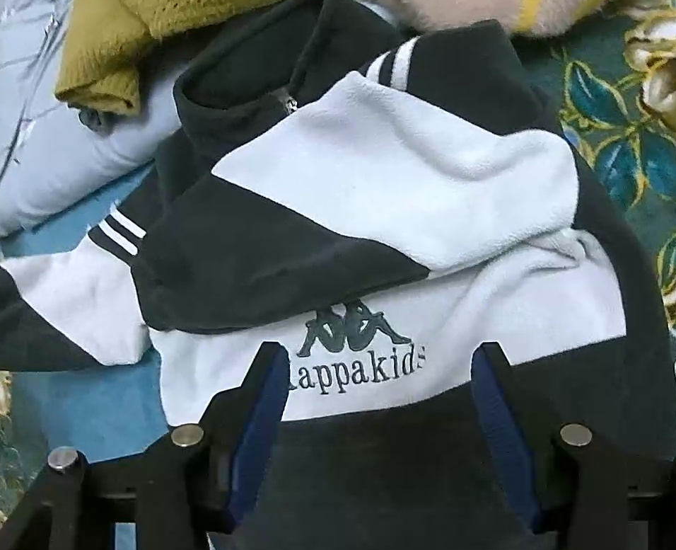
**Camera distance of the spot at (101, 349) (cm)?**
41.8 cm

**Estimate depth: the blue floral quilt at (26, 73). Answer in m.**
0.445 m

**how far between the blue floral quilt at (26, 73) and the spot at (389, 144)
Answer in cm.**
54.6 cm

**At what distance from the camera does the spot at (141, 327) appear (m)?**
0.394 m

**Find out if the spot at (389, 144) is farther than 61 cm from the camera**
No

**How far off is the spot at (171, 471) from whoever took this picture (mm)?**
72 mm

